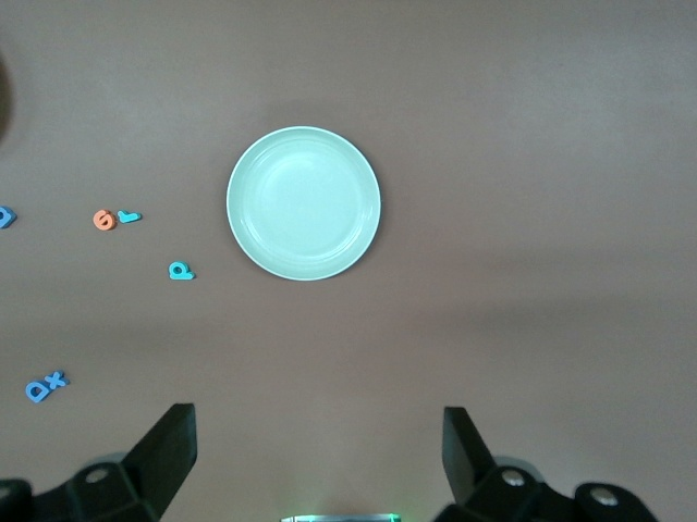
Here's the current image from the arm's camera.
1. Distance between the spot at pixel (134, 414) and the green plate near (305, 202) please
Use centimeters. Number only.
42.3
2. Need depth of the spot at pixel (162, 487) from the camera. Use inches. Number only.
4.8
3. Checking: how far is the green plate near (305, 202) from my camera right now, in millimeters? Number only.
562
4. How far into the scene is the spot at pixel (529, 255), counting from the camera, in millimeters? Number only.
584
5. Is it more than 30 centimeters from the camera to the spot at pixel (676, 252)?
Yes.
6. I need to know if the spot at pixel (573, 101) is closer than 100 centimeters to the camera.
Yes.
